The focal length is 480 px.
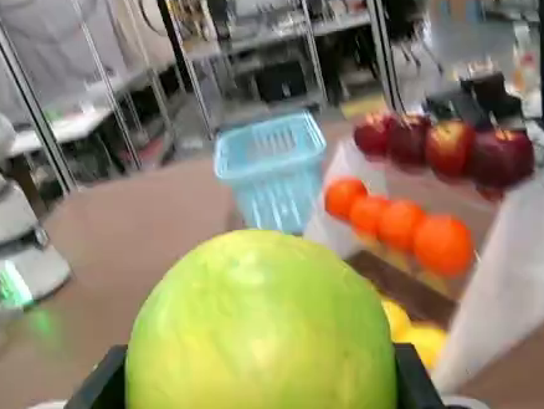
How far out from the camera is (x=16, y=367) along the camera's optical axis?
2.773 ft

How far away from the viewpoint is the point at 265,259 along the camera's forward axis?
0.128 m

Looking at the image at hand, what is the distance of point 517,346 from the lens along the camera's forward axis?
2.014 ft

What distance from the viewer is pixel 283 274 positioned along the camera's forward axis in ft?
0.407

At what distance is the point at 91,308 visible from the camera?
3.144ft

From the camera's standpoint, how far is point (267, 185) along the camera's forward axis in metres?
0.955

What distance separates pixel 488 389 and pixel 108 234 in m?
0.982

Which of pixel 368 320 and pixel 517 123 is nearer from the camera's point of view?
pixel 368 320

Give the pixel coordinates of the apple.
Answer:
[262,357]

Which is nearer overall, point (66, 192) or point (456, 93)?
point (456, 93)

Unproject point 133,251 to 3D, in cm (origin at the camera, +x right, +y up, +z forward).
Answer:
(-32.1, -10.9, 113.7)

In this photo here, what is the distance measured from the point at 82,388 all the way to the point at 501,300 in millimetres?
571

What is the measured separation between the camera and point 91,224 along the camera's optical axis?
53.31 inches

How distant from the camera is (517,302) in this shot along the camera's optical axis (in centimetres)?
59.9

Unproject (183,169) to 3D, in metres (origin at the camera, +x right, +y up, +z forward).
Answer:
(-0.290, 0.115, 1.589)

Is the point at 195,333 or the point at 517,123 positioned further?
the point at 517,123

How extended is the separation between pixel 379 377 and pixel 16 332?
3.263ft

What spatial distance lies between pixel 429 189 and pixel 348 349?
0.593 meters
